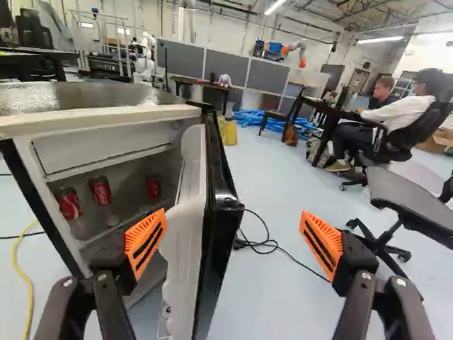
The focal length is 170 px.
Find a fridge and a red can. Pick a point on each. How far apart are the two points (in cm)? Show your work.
Fridge: pixel (131, 141), depth ≈ 49.5 cm
Red can: pixel (66, 196), depth ≈ 52.7 cm
Offset in the image plane ≈ 28.3 cm
Depth offset = 52.7 − 49.5 = 3.2 cm
Straight-line distance = √(offset in the image plane² + depth offset²) = √(28.3² + 3.2²) = 28.5 cm
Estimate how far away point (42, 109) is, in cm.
30.7
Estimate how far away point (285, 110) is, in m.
3.88
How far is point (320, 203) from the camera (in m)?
1.65
